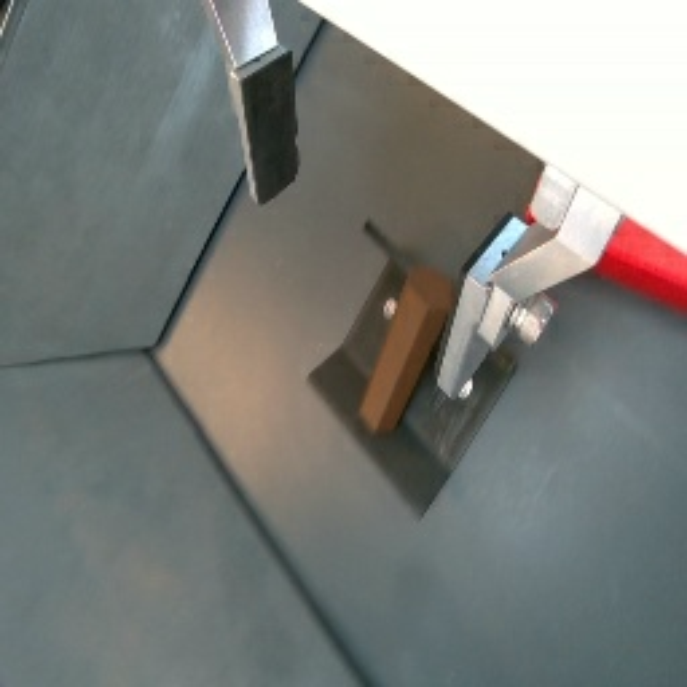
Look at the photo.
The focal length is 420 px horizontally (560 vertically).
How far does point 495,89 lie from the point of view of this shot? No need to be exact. 7 centimeters
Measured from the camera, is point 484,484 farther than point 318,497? no
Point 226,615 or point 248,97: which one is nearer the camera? point 248,97
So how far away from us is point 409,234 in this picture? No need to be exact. 35 centimeters
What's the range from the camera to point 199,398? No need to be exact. 43 centimeters
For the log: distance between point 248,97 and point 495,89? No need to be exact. 9 centimeters
